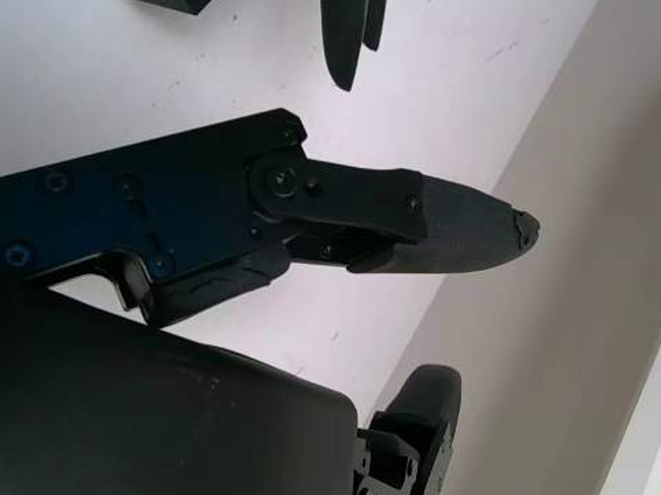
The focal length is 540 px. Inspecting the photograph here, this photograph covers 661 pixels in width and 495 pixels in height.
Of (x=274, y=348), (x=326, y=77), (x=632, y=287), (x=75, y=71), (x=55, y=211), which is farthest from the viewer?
(x=632, y=287)

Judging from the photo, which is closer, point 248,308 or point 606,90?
point 248,308

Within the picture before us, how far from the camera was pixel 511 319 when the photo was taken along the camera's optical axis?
35.61 inches

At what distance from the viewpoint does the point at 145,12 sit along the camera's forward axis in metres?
0.233

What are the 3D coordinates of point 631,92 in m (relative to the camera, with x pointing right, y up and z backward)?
(0.548, 0.283, -0.992)

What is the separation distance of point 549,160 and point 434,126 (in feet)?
1.557

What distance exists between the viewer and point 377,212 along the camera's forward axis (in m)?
0.099

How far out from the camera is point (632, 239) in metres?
0.932

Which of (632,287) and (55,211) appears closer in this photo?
(55,211)

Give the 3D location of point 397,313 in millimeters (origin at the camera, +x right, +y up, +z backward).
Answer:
(73, -73, -591)

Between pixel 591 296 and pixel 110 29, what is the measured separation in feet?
2.931

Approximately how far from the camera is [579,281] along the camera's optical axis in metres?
0.933

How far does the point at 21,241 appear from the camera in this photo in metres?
0.072

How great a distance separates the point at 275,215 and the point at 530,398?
892 millimetres

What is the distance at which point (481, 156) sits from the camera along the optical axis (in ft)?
2.078

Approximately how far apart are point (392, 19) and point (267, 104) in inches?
5.30

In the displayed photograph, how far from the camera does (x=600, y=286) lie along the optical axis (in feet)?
3.015

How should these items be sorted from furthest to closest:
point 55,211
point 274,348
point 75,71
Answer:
point 274,348 → point 75,71 → point 55,211

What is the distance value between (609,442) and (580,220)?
378 millimetres

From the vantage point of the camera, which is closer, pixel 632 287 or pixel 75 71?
pixel 75 71

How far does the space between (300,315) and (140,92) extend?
0.230 meters

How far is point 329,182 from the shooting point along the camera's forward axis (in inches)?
3.75

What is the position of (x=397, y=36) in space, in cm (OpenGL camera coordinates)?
(4.9, 15.6, -40.1)
